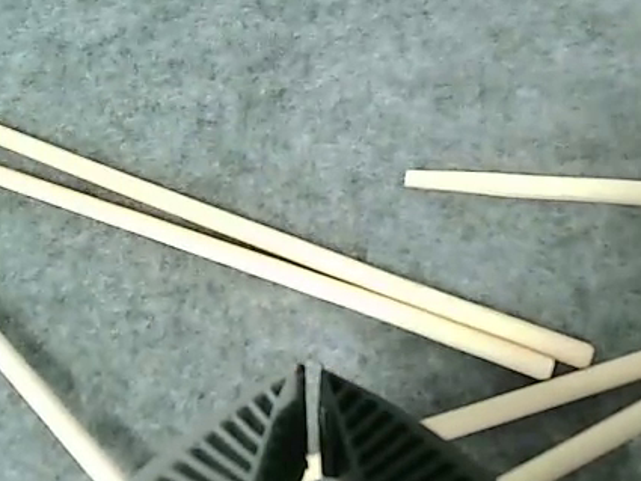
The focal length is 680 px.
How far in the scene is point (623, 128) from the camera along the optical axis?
0.163 m

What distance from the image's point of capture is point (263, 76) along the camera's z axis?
0.192 m

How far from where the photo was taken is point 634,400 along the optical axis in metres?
0.143

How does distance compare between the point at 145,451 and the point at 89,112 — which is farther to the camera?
the point at 89,112

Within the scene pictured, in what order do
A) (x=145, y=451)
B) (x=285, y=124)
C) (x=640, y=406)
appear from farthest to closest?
(x=285, y=124) > (x=145, y=451) > (x=640, y=406)

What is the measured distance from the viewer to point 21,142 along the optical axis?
0.201 metres

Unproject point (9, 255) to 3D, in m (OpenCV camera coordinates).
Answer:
(-0.085, 0.004, 0.192)

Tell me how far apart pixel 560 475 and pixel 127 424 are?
10.2 centimetres

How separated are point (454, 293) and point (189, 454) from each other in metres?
0.079

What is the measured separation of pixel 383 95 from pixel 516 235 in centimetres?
5.2

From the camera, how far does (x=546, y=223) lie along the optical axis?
0.160m

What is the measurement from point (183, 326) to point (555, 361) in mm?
90

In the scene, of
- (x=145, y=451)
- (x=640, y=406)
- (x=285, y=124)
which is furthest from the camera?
(x=285, y=124)

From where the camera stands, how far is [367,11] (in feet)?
0.629

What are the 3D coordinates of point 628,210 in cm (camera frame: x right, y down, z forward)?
(7.2, -0.7, 15.6)

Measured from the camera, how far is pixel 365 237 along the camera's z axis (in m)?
0.169

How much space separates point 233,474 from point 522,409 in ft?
0.241

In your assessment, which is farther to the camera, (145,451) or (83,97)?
(83,97)

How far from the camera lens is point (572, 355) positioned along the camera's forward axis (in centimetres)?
14.6

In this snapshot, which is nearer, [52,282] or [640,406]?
[640,406]

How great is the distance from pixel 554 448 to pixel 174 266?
0.103m

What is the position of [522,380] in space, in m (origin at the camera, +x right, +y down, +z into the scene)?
(0.045, 0.031, 0.149)

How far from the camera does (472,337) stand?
153 millimetres
